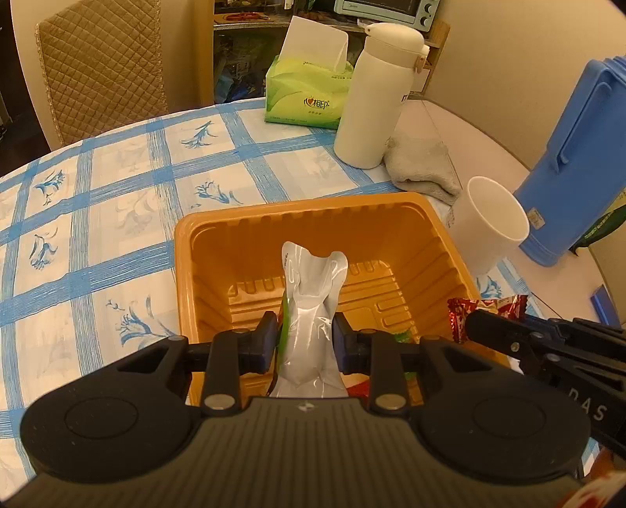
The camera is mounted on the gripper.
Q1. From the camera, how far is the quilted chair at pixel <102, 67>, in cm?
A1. Approximately 62.3 centimetres.

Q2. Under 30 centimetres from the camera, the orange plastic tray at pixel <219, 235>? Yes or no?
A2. Yes

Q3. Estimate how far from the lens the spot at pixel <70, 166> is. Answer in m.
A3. Its depth is about 0.296 metres.

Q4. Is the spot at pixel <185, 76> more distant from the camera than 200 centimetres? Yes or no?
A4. No

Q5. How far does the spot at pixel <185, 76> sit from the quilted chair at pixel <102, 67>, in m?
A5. That's roughly 0.397 metres.

